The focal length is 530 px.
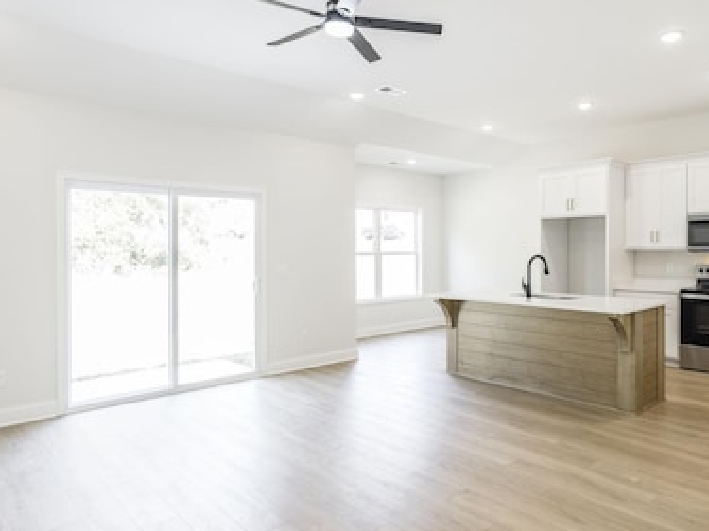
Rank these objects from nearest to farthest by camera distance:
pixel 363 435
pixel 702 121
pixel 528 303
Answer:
pixel 363 435
pixel 528 303
pixel 702 121

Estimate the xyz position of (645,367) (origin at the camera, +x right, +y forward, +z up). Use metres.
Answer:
(2.46, 4.15, -0.86)

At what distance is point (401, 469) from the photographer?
10.8 ft

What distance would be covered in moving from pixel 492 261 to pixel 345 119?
365 cm

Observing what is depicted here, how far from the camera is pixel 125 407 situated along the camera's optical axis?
5.05 metres

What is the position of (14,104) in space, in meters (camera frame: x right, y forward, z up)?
(-2.66, 4.63, 1.29)

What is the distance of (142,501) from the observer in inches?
124

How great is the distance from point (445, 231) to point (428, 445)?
5898 millimetres

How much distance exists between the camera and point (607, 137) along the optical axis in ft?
21.6

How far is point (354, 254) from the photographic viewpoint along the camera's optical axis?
262 inches

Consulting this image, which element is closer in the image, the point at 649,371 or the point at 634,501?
the point at 634,501

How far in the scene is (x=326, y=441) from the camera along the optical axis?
388 centimetres

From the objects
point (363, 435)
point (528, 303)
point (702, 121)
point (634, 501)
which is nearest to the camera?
point (634, 501)

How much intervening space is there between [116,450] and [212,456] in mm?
720

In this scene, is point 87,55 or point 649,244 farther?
point 649,244

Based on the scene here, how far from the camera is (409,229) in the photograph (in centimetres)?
891

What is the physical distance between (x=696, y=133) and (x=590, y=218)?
5.64ft

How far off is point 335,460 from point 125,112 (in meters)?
3.66

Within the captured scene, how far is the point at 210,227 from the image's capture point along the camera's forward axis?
5.73 metres

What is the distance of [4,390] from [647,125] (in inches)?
282

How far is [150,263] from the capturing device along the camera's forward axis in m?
5.39

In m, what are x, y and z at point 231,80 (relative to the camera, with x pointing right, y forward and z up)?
(-1.07, 4.94, 1.68)

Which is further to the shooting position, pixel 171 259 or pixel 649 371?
pixel 171 259
